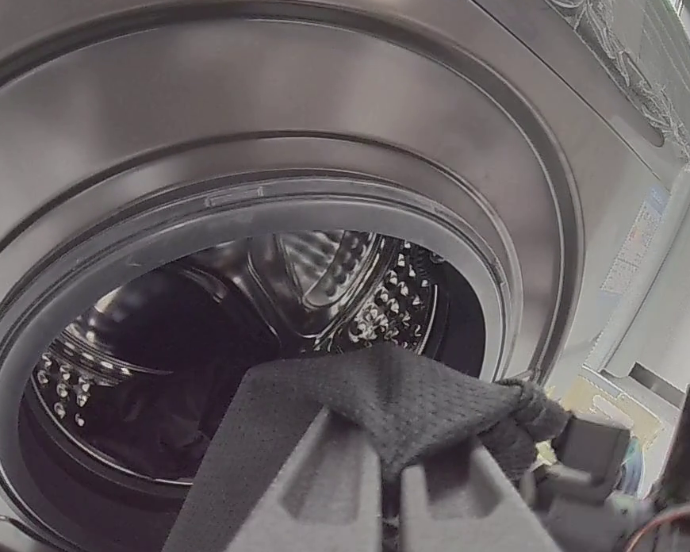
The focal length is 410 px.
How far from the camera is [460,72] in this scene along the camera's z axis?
0.528 feet

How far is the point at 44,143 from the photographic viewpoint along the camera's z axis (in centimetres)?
11.7

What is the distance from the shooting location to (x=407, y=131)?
173 millimetres

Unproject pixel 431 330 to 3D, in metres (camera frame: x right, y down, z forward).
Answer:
(0.072, 0.048, 0.356)

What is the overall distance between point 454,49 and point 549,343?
0.264 metres

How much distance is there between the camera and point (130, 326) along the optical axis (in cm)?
50.3

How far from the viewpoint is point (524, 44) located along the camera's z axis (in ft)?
0.523

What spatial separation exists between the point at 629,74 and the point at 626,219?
128mm

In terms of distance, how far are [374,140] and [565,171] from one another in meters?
0.131

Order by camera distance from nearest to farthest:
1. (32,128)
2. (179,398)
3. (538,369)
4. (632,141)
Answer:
(32,128)
(632,141)
(538,369)
(179,398)

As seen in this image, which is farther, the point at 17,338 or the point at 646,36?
the point at 646,36

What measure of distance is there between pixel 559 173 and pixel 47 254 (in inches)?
10.11

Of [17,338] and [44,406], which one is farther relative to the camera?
[44,406]

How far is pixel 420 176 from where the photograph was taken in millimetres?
189

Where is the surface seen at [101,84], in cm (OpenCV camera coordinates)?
(-8.2, -5.7, 11.4)

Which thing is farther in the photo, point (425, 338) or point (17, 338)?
point (425, 338)

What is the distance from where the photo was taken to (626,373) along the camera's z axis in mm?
1935

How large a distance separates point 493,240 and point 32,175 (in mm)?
225

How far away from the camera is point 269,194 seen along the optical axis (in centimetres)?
15.5

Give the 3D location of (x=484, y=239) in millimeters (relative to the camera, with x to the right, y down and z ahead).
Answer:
(78, -18, 225)

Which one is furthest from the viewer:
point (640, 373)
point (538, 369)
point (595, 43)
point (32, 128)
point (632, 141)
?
point (640, 373)

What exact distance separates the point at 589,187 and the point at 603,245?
0.070 metres

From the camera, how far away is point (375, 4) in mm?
126
